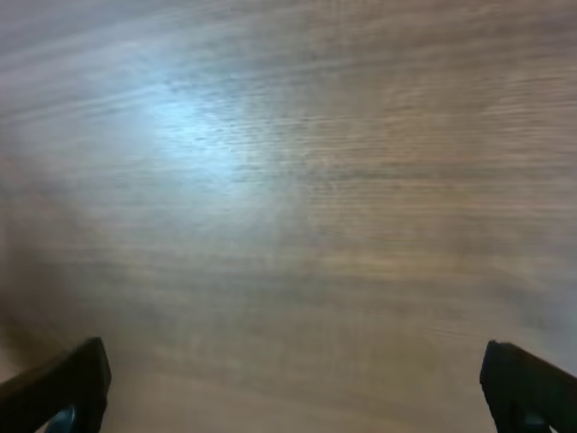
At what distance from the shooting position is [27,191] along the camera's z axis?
0.998ft

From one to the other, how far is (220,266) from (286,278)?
4.5 centimetres

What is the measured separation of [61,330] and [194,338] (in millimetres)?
128

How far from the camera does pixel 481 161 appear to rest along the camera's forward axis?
180 millimetres

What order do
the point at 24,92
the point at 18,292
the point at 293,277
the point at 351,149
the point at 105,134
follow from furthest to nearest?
the point at 18,292, the point at 24,92, the point at 105,134, the point at 293,277, the point at 351,149

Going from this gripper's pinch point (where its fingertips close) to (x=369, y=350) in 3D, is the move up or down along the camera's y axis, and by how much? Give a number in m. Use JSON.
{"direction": "down", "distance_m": 0.041}

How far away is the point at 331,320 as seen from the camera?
0.223 meters

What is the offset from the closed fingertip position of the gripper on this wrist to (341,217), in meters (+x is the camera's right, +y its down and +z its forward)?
(0.026, -0.034, 0.116)

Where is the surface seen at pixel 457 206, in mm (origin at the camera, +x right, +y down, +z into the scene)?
(83, -5, 187)

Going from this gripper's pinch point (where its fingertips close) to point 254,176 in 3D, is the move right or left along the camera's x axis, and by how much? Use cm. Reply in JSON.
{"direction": "left", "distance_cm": 2.3}

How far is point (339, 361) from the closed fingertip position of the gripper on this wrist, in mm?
142

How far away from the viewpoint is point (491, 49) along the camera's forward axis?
171 millimetres

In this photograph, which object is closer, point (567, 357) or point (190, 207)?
point (567, 357)

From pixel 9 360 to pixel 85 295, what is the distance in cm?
12.5

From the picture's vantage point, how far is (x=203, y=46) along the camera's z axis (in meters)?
0.226

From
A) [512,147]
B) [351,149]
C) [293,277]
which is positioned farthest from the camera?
[293,277]

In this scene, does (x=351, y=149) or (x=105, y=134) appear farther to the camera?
(x=105, y=134)

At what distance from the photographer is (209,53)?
225 millimetres

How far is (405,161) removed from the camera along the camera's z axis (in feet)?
0.634

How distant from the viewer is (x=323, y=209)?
21.4 centimetres

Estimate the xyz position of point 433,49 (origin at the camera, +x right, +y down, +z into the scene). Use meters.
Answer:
(0.068, -0.078, 0.180)

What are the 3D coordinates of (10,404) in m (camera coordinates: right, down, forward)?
(-0.045, 0.031, 0.065)

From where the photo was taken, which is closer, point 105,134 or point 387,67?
point 387,67

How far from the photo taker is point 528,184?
174 millimetres

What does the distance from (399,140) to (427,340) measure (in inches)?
4.19

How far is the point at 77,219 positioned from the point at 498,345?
0.937ft

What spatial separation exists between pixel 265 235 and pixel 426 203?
0.093m
